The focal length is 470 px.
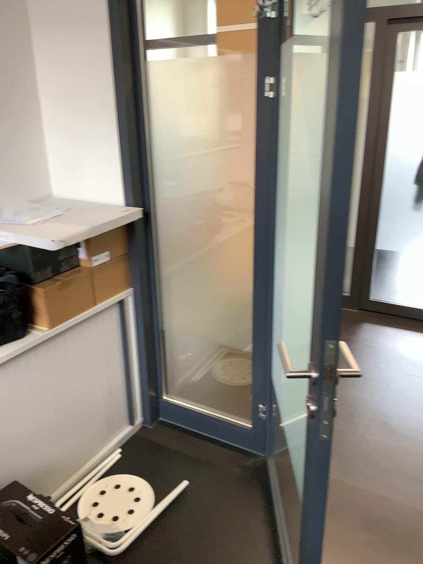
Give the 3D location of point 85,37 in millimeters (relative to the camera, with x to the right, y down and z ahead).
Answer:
(-507, -969, 1906)

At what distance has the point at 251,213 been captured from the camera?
190 cm

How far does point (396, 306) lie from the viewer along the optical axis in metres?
3.54

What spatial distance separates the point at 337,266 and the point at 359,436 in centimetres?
169

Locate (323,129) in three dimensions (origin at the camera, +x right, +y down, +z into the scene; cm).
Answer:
(21, -27, 85)

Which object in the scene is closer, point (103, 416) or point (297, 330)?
point (297, 330)

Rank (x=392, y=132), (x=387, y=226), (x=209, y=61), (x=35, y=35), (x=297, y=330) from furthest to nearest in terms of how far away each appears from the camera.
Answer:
(x=387, y=226) > (x=392, y=132) > (x=35, y=35) > (x=209, y=61) > (x=297, y=330)

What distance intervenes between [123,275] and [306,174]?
0.93 metres

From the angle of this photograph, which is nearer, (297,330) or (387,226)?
(297,330)

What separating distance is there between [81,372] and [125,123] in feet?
3.54

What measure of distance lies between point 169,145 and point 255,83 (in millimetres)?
486

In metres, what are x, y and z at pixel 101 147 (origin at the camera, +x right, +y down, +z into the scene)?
(-0.48, -0.56, 2.05)

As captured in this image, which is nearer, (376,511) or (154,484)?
(376,511)

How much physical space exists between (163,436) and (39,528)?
961 millimetres

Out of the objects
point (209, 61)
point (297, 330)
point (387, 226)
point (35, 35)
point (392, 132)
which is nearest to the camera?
point (297, 330)

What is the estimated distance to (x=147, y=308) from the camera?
7.47 feet

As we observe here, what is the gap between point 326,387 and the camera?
40.0 inches

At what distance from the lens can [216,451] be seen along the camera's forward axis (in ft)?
7.42

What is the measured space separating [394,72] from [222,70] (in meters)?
1.89

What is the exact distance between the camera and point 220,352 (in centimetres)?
312

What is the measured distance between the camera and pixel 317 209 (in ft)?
2.97

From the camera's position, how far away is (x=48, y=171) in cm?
223

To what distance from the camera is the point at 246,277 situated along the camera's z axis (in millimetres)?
2037
